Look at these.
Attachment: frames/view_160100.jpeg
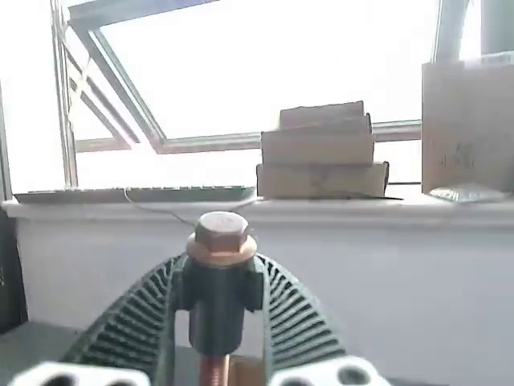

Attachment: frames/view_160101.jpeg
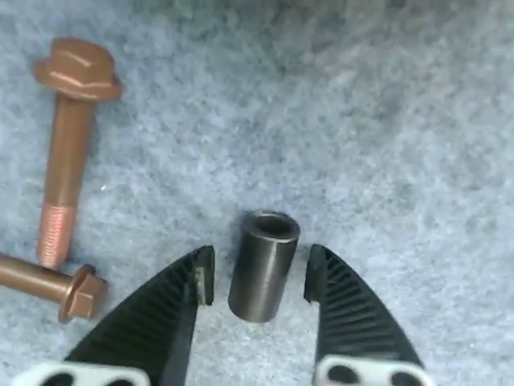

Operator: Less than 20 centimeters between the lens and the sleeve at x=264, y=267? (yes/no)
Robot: yes
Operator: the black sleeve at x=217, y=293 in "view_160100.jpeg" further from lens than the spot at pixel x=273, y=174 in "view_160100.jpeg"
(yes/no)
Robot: no
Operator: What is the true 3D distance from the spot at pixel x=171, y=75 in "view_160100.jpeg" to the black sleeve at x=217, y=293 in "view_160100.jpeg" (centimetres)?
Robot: about 74.8 centimeters
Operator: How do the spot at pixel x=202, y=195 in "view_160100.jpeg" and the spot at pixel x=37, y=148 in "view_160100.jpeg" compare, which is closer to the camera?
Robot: the spot at pixel x=202, y=195 in "view_160100.jpeg"
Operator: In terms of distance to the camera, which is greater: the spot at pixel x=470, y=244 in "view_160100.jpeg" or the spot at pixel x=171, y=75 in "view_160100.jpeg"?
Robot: the spot at pixel x=171, y=75 in "view_160100.jpeg"
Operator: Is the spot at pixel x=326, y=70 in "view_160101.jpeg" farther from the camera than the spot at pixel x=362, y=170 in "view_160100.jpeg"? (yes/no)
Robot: no
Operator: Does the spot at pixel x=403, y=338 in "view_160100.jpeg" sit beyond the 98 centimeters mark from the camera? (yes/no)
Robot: no
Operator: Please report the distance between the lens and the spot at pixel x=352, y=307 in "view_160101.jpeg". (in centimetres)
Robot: about 9.5 centimeters
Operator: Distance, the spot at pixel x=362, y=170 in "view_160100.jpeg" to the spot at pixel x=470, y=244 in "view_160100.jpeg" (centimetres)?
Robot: about 16.3 centimeters
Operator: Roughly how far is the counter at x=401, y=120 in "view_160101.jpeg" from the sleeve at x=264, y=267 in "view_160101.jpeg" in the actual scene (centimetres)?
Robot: about 5.8 centimeters
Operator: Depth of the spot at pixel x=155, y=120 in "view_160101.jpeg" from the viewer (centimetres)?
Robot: about 10.6 centimeters
